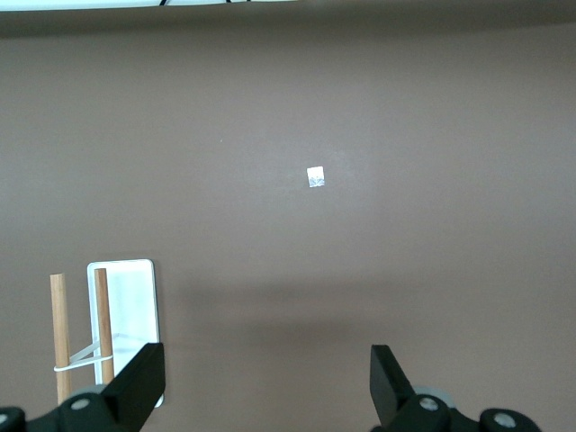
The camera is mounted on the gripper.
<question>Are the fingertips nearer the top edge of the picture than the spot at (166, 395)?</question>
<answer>Yes</answer>
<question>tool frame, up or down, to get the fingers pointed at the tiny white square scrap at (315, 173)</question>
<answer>Up</answer>
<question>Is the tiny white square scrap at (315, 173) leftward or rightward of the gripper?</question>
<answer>Right</answer>
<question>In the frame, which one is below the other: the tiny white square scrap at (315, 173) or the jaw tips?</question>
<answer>The jaw tips</answer>
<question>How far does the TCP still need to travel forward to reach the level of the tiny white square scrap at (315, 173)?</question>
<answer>40.2 cm</answer>
